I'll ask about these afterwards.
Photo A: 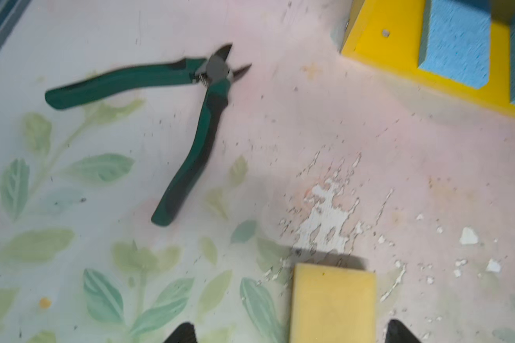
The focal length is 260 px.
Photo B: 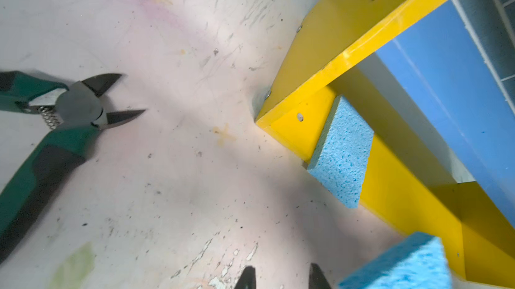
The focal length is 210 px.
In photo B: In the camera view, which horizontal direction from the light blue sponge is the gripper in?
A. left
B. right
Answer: A
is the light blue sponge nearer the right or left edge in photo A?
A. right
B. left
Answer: A
